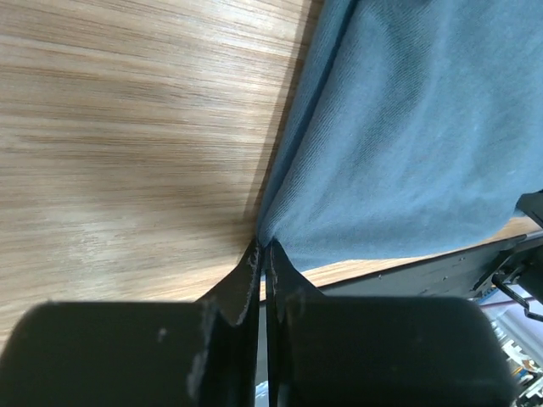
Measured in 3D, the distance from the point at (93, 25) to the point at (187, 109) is 29 mm.
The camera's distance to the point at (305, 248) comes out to 156 mm.
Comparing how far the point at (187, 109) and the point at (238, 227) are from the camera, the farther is the point at (238, 227).
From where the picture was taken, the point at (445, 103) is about 142 mm away.
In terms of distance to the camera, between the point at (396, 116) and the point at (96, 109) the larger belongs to the point at (396, 116).
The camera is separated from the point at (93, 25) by 72 mm.
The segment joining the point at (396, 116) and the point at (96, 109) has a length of 105 mm.
